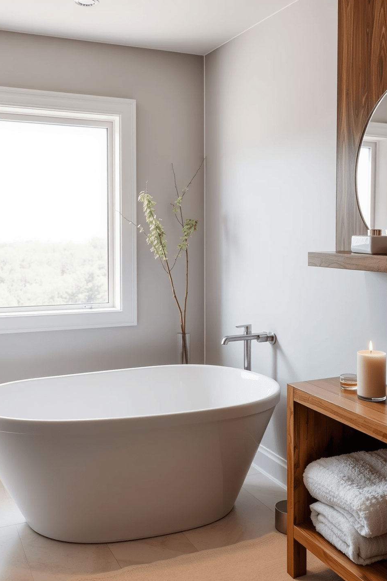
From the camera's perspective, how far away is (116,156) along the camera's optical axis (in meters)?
3.41

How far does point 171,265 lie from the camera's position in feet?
11.6

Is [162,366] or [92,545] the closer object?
[92,545]

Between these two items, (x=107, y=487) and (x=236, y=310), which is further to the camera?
(x=236, y=310)

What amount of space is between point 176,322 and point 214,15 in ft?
5.97

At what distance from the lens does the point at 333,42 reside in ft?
7.80

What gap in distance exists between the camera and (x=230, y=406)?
2284mm

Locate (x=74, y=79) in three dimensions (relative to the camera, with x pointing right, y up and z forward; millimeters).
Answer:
(-700, 1244, 3200)

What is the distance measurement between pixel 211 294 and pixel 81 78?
1541 millimetres

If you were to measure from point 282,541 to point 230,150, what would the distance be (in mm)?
2143

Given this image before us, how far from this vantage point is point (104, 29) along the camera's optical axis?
9.89 feet

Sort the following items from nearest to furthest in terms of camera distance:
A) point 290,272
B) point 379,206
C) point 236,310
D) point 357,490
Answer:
point 357,490 < point 379,206 < point 290,272 < point 236,310

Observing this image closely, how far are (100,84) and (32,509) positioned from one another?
7.78ft

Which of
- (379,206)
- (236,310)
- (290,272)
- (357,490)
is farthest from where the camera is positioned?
(236,310)

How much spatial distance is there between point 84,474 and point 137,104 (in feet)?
7.36

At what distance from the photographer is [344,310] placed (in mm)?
2397

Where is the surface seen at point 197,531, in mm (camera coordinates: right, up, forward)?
(16, -1072, 2440)

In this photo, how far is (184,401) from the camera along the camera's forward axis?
3.14 m

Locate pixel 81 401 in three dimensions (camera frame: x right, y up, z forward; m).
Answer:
(-0.61, -0.60, 2.98)

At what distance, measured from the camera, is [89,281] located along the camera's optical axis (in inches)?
136

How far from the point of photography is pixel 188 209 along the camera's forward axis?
11.7 feet

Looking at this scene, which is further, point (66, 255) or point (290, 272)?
point (66, 255)

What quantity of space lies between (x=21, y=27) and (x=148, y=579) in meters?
2.79
